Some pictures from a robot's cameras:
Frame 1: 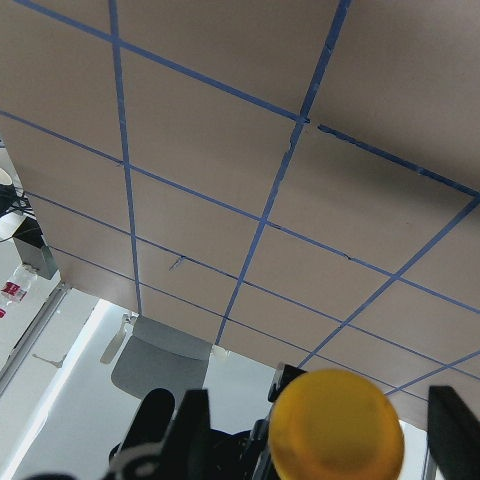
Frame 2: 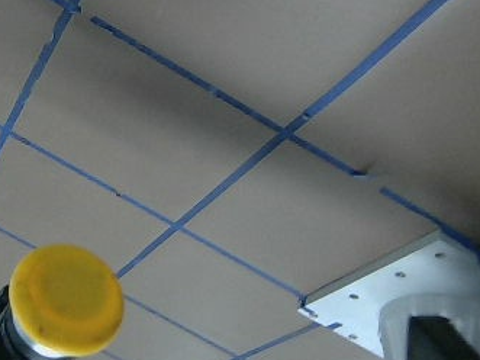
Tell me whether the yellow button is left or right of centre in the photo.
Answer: left
